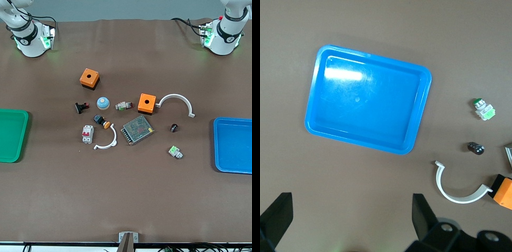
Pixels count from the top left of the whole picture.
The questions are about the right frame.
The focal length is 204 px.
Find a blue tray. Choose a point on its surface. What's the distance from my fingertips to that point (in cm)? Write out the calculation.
Where the fingertips would meet: pixel (352, 205), depth ≈ 16.4 cm
Blue tray: pixel (366, 105), depth ≈ 61.8 cm
Ahead = object depth − fingertip depth = 61.8 − 16.4 = 45.4 cm
Right of the fingertips ≈ 1.4 cm
Down from the fingertips ≈ -13.2 cm
Straight-line distance = √(ahead² + right² + down²) = √(45.4² + 1.4² + (-13.2)²) = 47.3 cm
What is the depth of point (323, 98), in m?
0.619
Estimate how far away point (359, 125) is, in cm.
62.9
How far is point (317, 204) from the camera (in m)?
0.679
